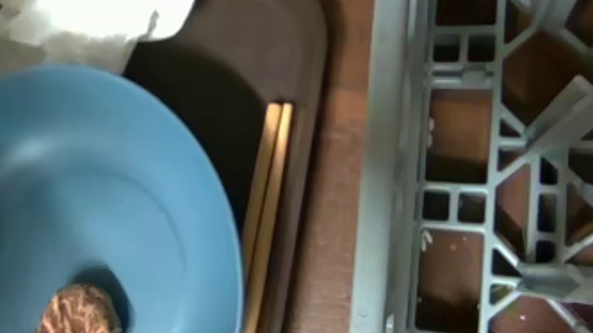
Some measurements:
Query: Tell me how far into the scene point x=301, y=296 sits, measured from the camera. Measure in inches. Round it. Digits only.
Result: 10
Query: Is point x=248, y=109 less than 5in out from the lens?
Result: no
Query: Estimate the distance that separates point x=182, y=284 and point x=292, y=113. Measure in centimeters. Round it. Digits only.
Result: 10
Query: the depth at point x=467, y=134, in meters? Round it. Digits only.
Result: 0.26
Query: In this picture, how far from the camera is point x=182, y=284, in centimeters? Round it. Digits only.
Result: 27
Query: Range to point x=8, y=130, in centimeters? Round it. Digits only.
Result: 28
